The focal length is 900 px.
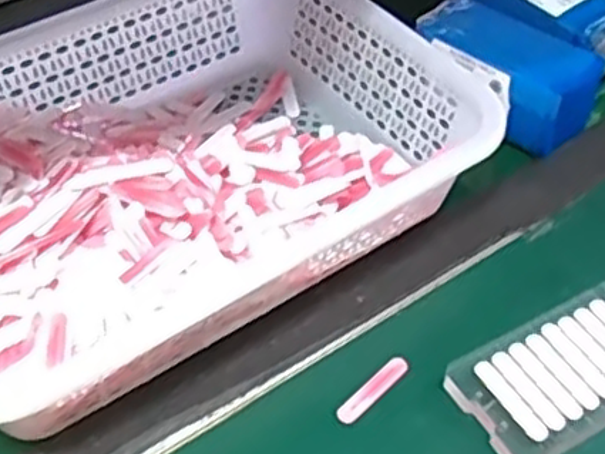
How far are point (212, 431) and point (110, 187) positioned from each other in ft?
0.49

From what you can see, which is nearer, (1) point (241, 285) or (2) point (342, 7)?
(1) point (241, 285)

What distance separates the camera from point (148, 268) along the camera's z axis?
0.49m

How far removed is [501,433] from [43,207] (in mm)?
279

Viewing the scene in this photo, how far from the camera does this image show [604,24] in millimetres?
653

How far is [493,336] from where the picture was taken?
20.63 inches

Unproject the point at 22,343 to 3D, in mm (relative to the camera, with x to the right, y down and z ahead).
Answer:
(-146, 60, 469)

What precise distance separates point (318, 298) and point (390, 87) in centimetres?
16.4

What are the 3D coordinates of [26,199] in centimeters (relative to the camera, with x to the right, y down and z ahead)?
(-15.8, -1.6, 51.4)

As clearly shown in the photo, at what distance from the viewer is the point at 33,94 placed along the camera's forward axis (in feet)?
1.98

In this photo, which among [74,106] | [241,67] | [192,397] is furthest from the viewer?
[241,67]

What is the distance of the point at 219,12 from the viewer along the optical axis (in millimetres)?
659

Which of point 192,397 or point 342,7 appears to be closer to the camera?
point 192,397

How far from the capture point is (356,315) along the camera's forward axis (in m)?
0.52

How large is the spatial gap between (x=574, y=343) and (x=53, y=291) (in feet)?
0.94

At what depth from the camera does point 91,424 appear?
478 mm

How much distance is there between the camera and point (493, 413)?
0.47m

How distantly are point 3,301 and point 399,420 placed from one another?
21.9 centimetres

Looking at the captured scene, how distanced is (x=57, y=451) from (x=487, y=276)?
0.27m

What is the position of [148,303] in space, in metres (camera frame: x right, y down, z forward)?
(-0.081, 0.040, 0.476)

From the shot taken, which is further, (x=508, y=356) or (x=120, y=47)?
(x=120, y=47)

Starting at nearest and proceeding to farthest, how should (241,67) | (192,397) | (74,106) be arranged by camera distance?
1. (192,397)
2. (74,106)
3. (241,67)

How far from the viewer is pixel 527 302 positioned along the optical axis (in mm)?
542
